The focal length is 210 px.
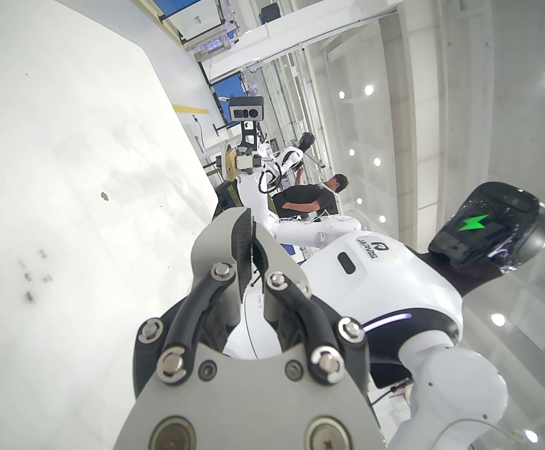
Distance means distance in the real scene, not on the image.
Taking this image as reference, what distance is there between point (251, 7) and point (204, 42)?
4.635 ft

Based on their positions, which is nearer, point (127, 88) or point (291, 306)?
point (291, 306)

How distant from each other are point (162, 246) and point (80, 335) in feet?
0.712

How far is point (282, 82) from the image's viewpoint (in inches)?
208.58

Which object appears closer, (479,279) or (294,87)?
(479,279)

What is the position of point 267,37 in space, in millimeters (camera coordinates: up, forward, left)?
(3833, 3922, -190)

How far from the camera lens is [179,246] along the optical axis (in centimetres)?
47.4

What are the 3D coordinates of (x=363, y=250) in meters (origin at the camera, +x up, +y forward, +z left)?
(-0.049, 0.439, -0.230)

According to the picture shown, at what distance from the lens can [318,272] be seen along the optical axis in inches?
19.17

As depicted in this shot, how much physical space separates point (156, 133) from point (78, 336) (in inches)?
20.27

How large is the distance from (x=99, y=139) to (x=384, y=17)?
5122 mm

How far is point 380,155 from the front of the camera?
4482 mm

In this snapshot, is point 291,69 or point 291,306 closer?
point 291,306

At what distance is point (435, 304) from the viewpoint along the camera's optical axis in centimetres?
34.5

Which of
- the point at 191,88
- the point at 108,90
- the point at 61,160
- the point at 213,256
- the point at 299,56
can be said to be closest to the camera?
the point at 213,256

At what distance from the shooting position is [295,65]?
5.007m

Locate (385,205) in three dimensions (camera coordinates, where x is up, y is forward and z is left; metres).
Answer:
(0.558, 4.962, -3.152)

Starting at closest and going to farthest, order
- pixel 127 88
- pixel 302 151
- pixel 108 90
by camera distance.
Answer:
pixel 108 90 < pixel 127 88 < pixel 302 151

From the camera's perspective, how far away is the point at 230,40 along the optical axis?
13.893ft

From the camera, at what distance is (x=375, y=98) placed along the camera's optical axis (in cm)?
400.0

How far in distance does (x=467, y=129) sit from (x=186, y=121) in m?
4.198

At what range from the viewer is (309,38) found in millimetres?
3748

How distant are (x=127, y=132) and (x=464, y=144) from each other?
4445 mm
